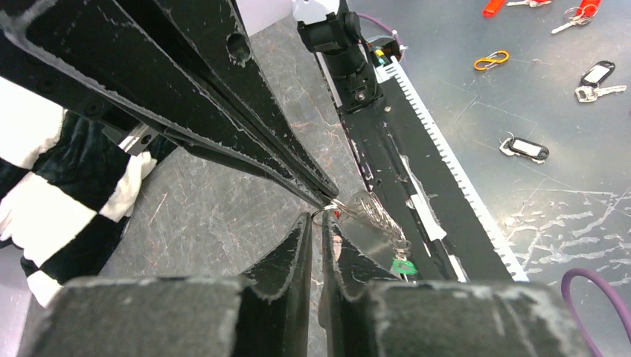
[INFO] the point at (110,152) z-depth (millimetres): 581
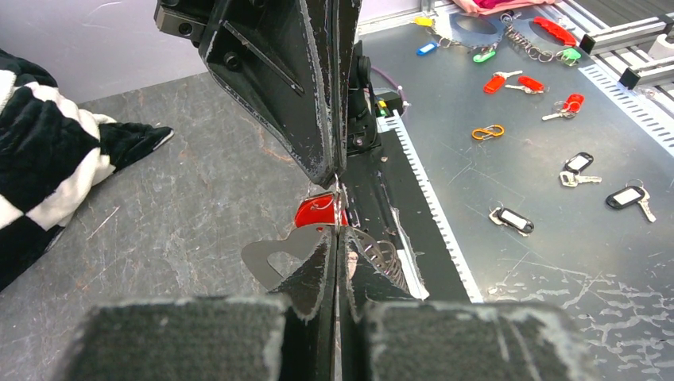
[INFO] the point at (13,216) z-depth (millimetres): 471
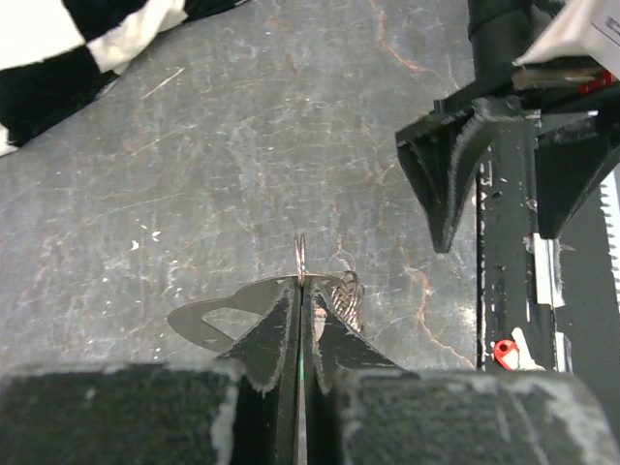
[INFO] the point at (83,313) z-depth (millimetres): 421
